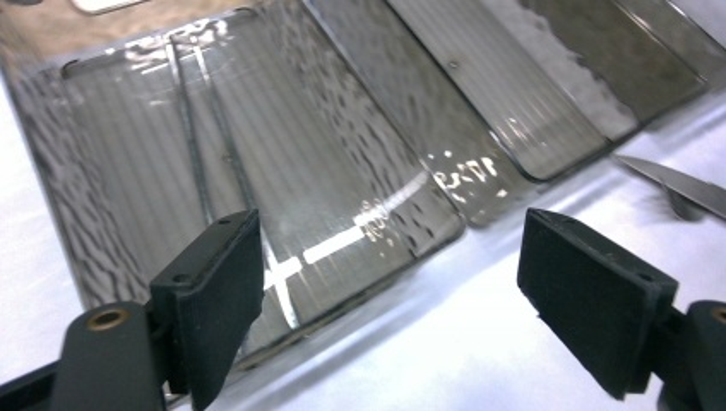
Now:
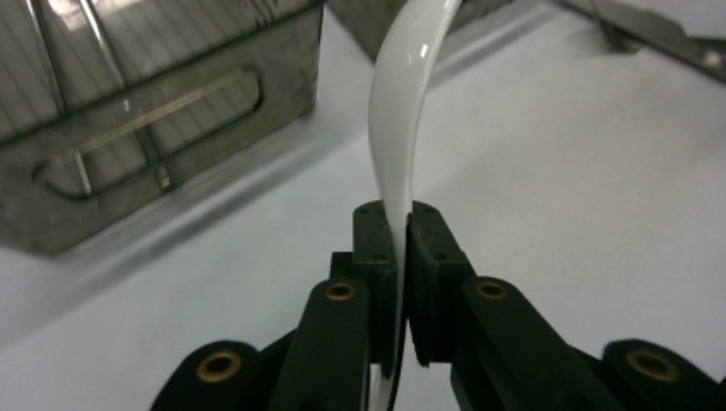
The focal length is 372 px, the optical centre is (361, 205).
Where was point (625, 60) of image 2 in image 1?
[692, 228]
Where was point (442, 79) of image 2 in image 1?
hidden
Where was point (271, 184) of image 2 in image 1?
[381, 336]
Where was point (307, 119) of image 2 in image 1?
[411, 274]
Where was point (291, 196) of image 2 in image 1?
[398, 349]
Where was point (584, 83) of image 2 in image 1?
[653, 248]
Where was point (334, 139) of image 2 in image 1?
[434, 296]
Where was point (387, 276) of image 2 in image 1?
on the gripper
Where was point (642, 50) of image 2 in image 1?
[708, 219]
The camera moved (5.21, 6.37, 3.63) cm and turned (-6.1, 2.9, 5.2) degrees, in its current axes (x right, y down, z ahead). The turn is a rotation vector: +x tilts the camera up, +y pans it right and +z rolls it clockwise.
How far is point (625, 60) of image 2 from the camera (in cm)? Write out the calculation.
Same point in image 1: (692, 228)
Lens distortion: small
Corrected for the turn = (692, 228) rotated by (6.1, -2.9, -5.2) degrees = (660, 160)
Parallax in y = 160 - 60 = 100 px
Pixels from centre = 160 - 205 = -45 px
Depth = (focal length * move down - pixels from centre * move ahead) / parallax = (372 * 6.37 - (-45) * 3.63) / 100 = (2369.64 - (-163.35)) / 100 = 2532.99 / 100 = 25.3 cm
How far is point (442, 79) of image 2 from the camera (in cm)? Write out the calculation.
Same point in image 1: hidden, so can't triangulate
Estimated depth ≈ 22.4 cm
